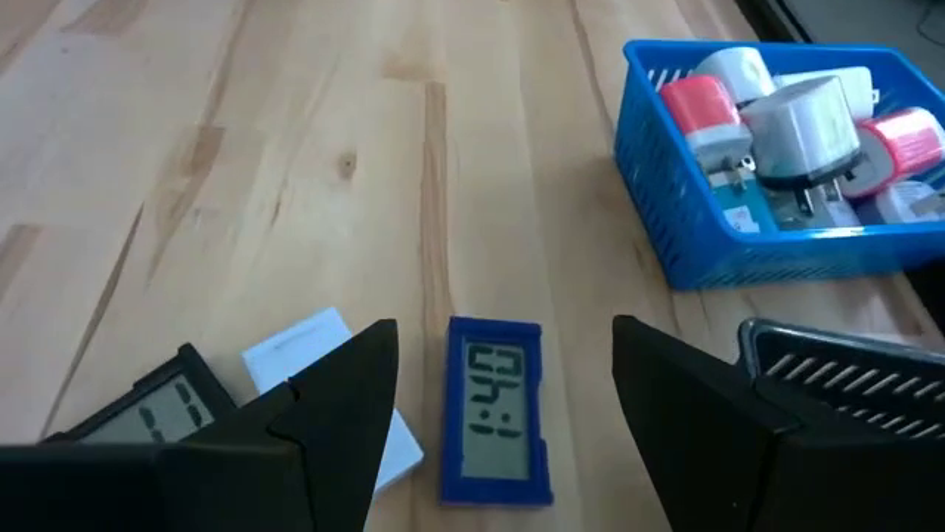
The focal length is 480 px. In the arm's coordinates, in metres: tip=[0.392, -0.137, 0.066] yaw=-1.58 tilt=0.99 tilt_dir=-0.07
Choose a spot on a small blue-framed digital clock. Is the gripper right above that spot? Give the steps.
Small blue-framed digital clock: at (495, 410)
Going straight down, the gripper lands at: (483, 430)
Gap right in the picture ≈ 0.004 m
Gap up in the picture ≈ 0.007 m
Picture right, in the arm's axes = (cos(yaw), sin(yaw)) = (cos(-1.58), sin(-1.58)) = (-0.009, -1.000)
Picture up, in the arm's axes = (-sin(yaw), cos(yaw)) = (1.000, -0.009)
Move = gap right · picture right + gap up · picture up = 0.004 · (-0.009, -1.000) + 0.007 · (1.000, -0.009) = (0.007, -0.004) m
Target = tip + move = (0.392, -0.137) + (0.007, -0.004) = (0.399, -0.141) m
Distance to move = √(0.007² + (-0.004)²) = 0.008 m
Lined up (within 0.02 m)? 0.008 < 0.02, so yes
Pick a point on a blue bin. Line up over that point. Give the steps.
Blue bin: at (768, 163)
Going straight down, the gripper lands at: (483, 430)
Gap right in the picture ≈ 0.107 m
Gap up in the picture ≈ 0.093 m
Picture right, in the arm's axes = (cos(yaw), sin(yaw)) = (cos(-1.58), sin(-1.58)) = (-0.009, -1.000)
Picture up, in the arm's axes = (-sin(yaw), cos(yaw)) = (1.000, -0.009)
Move = gap right · picture right + gap up · picture up = 0.107 · (-0.009, -1.000) + 0.093 · (1.000, -0.009) = (0.092, -0.108) m
Target = tip + move = (0.392, -0.137) + (0.092, -0.108) = (0.484, -0.245) m
Distance to move = √(0.092² + (-0.108)²) = 0.142 m
Lined up before moving (within 0.02 m)? 0.142 ≥ 0.02, so no
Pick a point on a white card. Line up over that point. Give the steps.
White card: at (297, 349)
Going straight down, the gripper lands at: (483, 430)
Gap right in the picture ≈ -0.064 m
Gap up in the picture ≈ 0.022 m
Picture right, in the arm's axes = (cos(yaw), sin(yaw)) = (cos(-1.58), sin(-1.58)) = (-0.009, -1.000)
Picture up, in the arm's axes = (-sin(yaw), cos(yaw)) = (1.000, -0.009)
Move = gap right · picture right + gap up · picture up = -0.064 · (-0.009, -1.000) + 0.022 · (1.000, -0.009) = (0.023, 0.064) m
Target = tip + move = (0.392, -0.137) + (0.023, 0.064) = (0.415, -0.073) m
Distance to move = √(0.023² + 0.064²) = 0.068 m
Lined up before moving (within 0.02 m)? 0.068 ≥ 0.02, so no
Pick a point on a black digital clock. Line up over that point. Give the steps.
Black digital clock: at (155, 407)
Going straight down, the gripper lands at: (483, 430)
Gap right in the picture ≈ -0.105 m
Gap up in the picture ≈ 0.002 m
Picture right, in the arm's axes = (cos(yaw), sin(yaw)) = (cos(-1.58), sin(-1.58)) = (-0.009, -1.000)
Picture up, in the arm's axes = (-sin(yaw), cos(yaw)) = (1.000, -0.009)
Move = gap right · picture right + gap up · picture up = -0.105 · (-0.009, -1.000) + 0.002 · (1.000, -0.009) = (0.003, 0.105) m
Target = tip + move = (0.392, -0.137) + (0.003, 0.105) = (0.395, -0.032) m
Distance to move = √(0.003² + 0.105²) = 0.105 m
Lined up before moving (within 0.02 m)? 0.105 ≥ 0.02, so no
